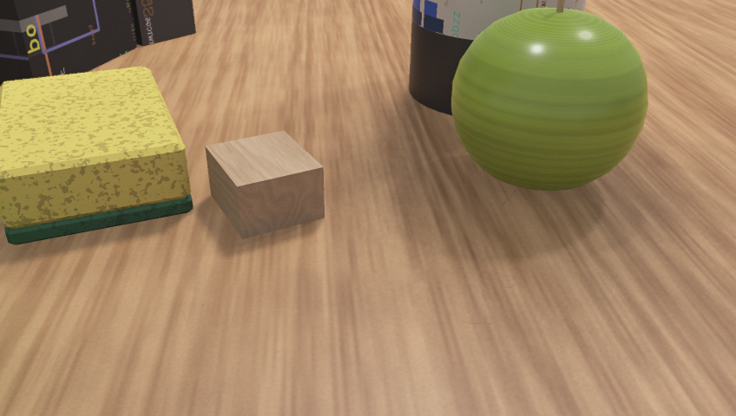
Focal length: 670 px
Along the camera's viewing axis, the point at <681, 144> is 31.5 cm out.
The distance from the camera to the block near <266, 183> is 23.4 cm.
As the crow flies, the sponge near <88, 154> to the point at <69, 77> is 8.8 cm.
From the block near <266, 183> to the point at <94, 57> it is 22.2 cm.
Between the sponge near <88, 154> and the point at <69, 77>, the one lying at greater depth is the point at <69, 77>.
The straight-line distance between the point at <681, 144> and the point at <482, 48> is 12.7 cm.
